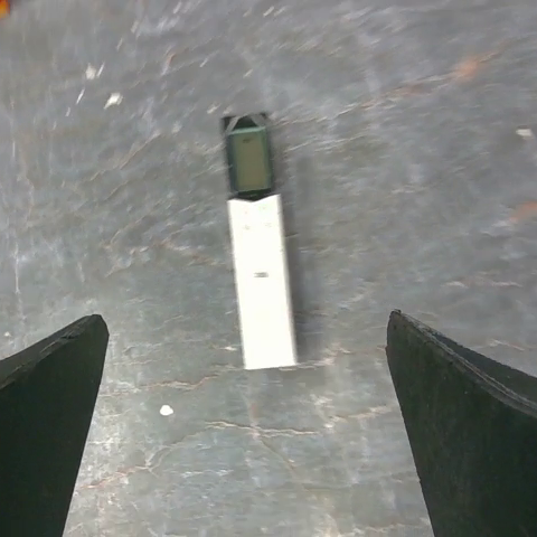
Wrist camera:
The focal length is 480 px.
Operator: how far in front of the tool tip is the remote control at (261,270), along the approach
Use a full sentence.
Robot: The forward distance from the fingertips along the gripper's axis to the remote control at (261,270) is 9.7cm.
